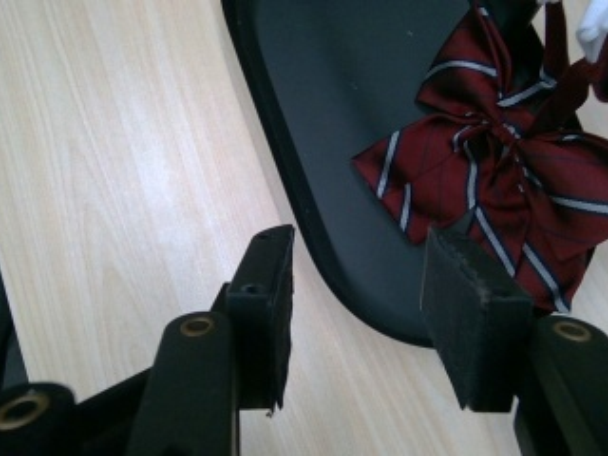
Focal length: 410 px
Seen from the camera, the surface at <99, 101> lies at a depth of 10.9 inches.
Looking at the surface at <493, 246> and the surface at <246, 71>, what sits nearer the lens is the surface at <493, 246>.
Seen from the camera, the surface at <369, 111> lies at a depth of 9.8 inches.
The camera is separated from the surface at <460, 436> by 8.9 inches.
The surface at <335, 434> appears at a camera distance of 9.2 inches.
The surface at <287, 120> has a depth from the camera of 10.1 inches.
